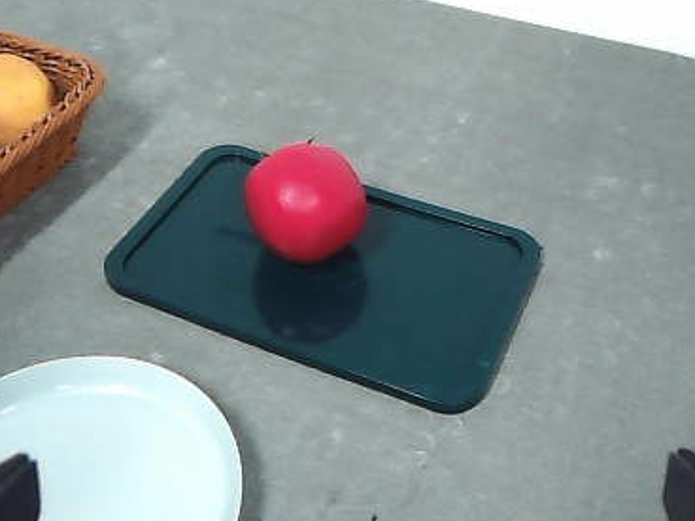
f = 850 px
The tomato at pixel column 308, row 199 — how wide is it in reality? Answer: Approximately 7.6 cm
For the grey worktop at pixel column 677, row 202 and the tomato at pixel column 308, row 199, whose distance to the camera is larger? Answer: The grey worktop
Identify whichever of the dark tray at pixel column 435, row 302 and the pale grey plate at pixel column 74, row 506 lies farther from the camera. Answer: The dark tray
